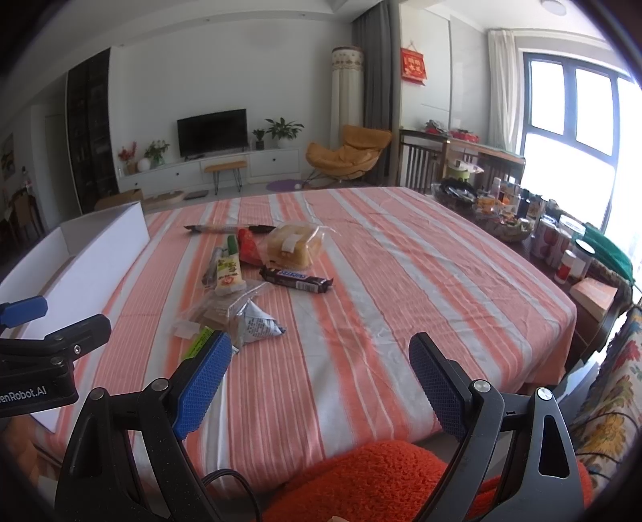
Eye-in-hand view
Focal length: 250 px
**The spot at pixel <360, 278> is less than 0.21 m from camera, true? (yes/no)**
no

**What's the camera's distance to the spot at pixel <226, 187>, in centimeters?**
The spot at pixel <226, 187> sits about 264.4 cm away.

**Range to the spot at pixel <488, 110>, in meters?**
Roughly 2.230 m.

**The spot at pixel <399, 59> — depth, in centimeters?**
174.4 cm.

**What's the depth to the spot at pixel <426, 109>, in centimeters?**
It's 213.1 cm away.

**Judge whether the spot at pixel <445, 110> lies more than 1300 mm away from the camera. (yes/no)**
yes

